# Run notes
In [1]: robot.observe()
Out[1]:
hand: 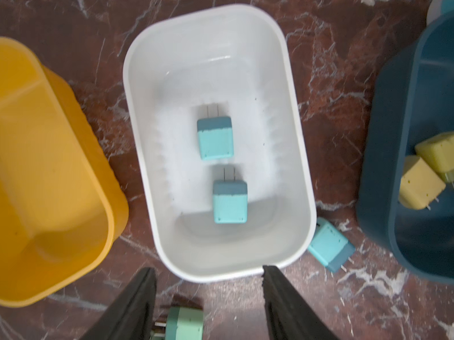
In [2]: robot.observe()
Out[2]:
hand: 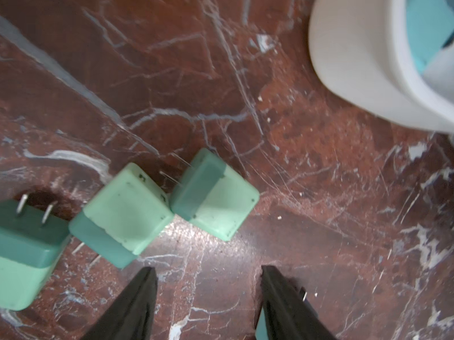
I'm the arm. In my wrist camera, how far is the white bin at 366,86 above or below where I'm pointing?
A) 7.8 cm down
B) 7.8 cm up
B) 7.8 cm up
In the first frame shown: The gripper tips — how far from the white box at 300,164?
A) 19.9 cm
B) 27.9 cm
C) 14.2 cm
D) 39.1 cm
C) 14.2 cm
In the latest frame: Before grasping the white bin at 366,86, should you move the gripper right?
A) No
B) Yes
B) Yes
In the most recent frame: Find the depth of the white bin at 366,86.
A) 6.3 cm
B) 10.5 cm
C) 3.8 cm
B) 10.5 cm
